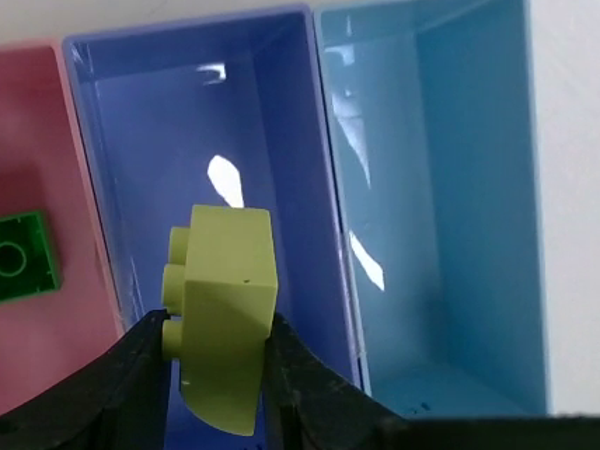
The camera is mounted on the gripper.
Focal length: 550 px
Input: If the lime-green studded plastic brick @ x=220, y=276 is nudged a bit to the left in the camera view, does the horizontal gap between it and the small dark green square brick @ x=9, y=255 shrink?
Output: yes
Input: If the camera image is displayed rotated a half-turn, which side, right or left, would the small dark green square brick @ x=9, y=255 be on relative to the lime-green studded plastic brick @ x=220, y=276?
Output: right
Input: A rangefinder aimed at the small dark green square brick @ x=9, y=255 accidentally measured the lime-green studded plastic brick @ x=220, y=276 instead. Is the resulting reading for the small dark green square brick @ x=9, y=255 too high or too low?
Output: too low
